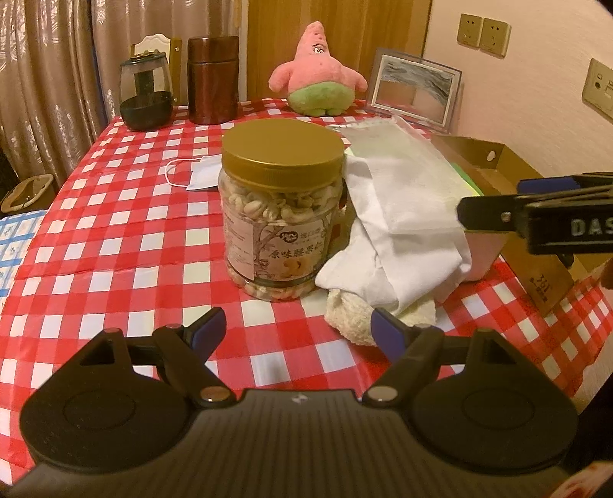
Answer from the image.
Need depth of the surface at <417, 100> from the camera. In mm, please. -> 585
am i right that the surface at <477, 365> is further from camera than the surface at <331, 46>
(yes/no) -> no
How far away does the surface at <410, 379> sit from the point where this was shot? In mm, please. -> 63
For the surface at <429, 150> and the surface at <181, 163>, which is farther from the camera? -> surface at <181, 163>
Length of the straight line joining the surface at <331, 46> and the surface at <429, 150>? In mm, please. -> 568
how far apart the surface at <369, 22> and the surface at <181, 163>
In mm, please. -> 606
